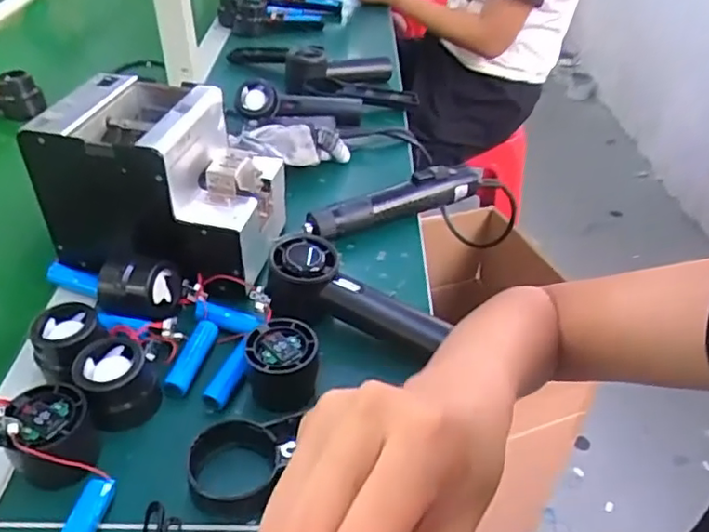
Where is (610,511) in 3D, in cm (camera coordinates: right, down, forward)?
(48.4, 46.4, 114.5)

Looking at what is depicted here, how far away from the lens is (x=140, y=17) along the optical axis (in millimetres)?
1436

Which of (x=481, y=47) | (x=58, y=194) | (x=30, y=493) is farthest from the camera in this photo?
(x=481, y=47)

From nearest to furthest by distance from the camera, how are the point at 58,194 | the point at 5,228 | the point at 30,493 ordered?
the point at 30,493, the point at 58,194, the point at 5,228

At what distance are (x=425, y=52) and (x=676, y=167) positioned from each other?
1.192m

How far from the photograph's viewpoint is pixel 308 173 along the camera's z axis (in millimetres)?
688

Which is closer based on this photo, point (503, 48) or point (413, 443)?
point (413, 443)

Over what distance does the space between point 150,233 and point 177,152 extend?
0.101m

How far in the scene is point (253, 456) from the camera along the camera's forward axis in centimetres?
40.6

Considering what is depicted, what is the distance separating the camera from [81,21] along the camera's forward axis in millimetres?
1418

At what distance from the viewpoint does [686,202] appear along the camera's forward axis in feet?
6.273

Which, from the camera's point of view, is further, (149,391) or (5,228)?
(5,228)

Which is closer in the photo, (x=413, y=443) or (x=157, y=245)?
(x=413, y=443)

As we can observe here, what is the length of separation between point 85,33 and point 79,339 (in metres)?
1.263

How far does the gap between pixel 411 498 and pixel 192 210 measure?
1.264 ft

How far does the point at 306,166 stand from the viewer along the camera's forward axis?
685mm

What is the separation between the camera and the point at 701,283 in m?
0.317

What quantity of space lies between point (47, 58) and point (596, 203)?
1602 mm

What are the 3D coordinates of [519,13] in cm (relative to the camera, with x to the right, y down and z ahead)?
(31.7, -48.3, 115.6)

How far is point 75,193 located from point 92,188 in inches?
0.64

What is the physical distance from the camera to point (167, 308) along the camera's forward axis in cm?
51.2

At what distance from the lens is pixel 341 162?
72.3cm

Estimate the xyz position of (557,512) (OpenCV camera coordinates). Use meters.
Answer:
(0.395, 0.479, 1.178)
